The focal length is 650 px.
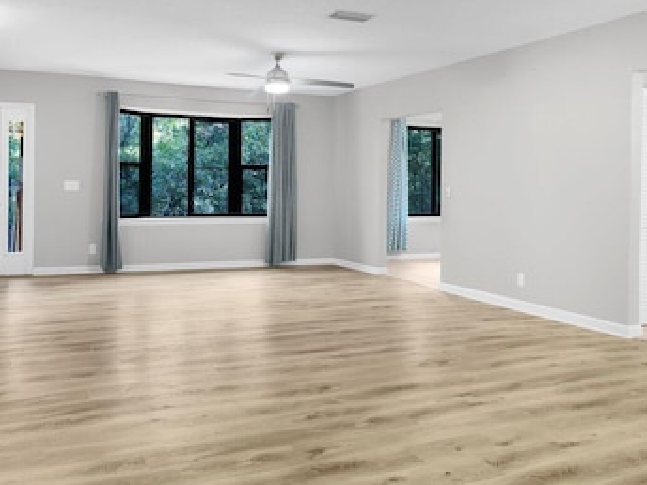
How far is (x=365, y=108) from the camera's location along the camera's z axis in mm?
9150

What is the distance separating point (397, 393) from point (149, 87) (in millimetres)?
6406

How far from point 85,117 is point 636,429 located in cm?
739

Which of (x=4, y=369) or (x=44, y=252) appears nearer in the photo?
(x=4, y=369)

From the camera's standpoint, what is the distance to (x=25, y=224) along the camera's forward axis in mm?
8207

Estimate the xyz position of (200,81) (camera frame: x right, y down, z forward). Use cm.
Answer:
(-168, -220, 859)

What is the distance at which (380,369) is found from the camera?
4.32m

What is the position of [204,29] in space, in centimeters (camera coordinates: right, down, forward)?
(-110, -196, 575)

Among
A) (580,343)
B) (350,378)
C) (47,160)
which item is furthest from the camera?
(47,160)

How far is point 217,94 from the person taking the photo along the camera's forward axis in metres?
9.12

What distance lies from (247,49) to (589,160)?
11.4ft

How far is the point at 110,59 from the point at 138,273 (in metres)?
2.93

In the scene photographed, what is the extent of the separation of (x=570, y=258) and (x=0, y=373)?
4690 mm

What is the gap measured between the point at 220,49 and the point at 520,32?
9.74ft

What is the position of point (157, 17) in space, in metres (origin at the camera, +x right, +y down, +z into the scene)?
(-1.44, -1.94, 5.38)

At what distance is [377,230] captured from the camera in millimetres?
9124

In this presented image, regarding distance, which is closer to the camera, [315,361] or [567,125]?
[315,361]

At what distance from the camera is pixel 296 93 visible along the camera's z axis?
9563 mm

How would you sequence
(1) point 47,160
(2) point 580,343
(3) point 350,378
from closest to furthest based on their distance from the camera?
(3) point 350,378
(2) point 580,343
(1) point 47,160

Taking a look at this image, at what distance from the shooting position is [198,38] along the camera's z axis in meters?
6.12

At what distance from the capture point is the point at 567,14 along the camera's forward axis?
5.23 metres

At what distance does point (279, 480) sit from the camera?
2.67m
